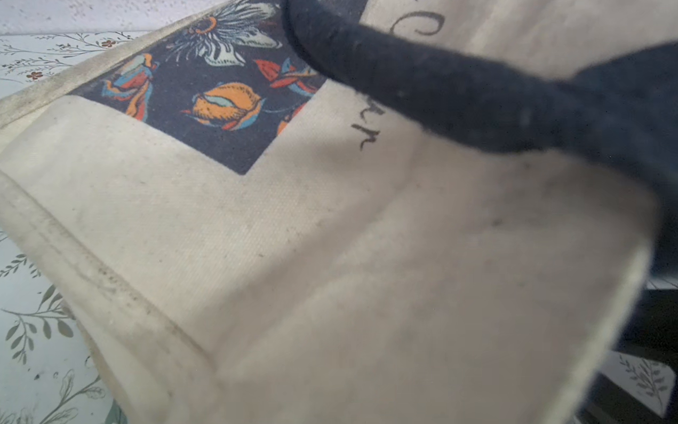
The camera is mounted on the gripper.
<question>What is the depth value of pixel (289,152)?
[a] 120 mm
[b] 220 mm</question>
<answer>[a] 120 mm</answer>
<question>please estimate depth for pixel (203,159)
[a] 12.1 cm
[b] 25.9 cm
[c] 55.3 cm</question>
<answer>[a] 12.1 cm</answer>
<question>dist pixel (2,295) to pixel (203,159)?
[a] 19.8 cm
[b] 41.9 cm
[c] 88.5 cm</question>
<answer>[a] 19.8 cm</answer>
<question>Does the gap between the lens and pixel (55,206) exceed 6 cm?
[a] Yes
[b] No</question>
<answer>[a] Yes</answer>
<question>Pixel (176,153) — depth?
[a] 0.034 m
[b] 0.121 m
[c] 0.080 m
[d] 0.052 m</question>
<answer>[b] 0.121 m</answer>
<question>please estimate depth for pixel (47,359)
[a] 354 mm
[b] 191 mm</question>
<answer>[b] 191 mm</answer>
